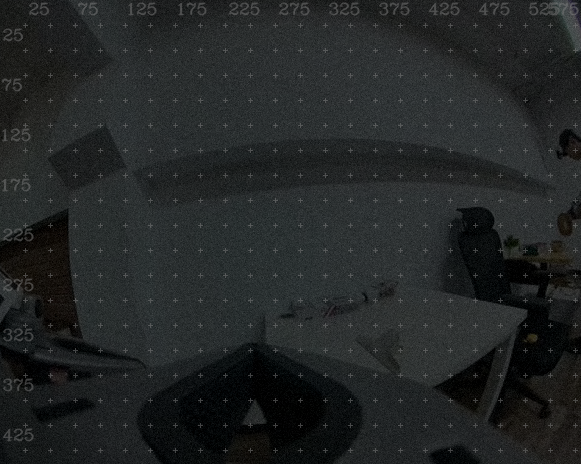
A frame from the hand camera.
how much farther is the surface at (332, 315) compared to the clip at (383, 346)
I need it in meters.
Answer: Approximately 0.270 m
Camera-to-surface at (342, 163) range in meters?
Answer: Approximately 0.981 m
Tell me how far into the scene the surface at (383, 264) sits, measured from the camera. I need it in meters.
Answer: Approximately 0.946 m
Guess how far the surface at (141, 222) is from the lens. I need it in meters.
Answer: Approximately 0.674 m
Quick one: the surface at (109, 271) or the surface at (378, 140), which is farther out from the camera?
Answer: The surface at (378, 140)
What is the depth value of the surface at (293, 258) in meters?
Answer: Approximately 0.868 m
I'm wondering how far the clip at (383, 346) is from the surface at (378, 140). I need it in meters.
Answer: Approximately 0.875 m
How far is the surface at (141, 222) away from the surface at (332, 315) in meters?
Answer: Approximately 0.934 m
